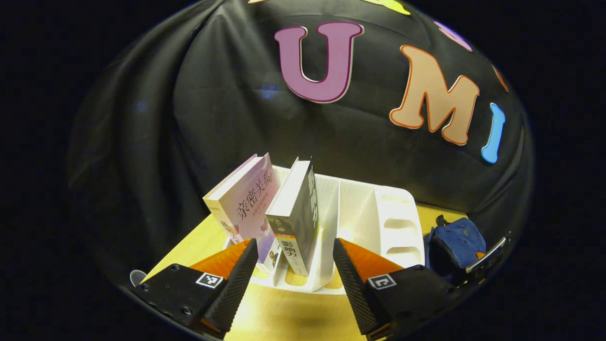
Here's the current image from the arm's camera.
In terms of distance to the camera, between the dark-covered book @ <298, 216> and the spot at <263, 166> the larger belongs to the spot at <263, 166>.
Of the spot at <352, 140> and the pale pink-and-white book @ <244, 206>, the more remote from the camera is the spot at <352, 140>.
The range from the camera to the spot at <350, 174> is 22 inches.
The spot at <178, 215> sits 21 inches from the camera.
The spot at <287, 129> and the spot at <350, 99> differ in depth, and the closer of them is the spot at <350, 99>.
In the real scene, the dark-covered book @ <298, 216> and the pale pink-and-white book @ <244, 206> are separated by 3 inches, point to point.
